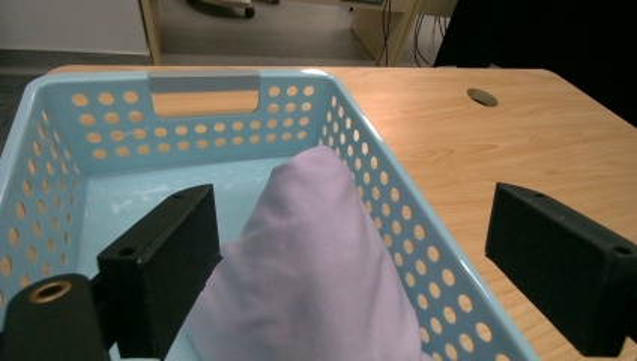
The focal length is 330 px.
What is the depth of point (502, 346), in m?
0.15
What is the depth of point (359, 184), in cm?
25.0
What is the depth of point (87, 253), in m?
0.21
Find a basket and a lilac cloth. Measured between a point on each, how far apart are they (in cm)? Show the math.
Basket: pixel (99, 157), depth ~ 24.9 cm
Lilac cloth: pixel (304, 300), depth ~ 13.8 cm
Offset in the image plane ~ 17.6 cm
Depth offset = 24.9 - 13.8 = 11.1 cm
Distance = sqrt(offset in the image plane**2 + depth offset**2) = sqrt(17.6**2 + 11.1**2) = 20.8 cm
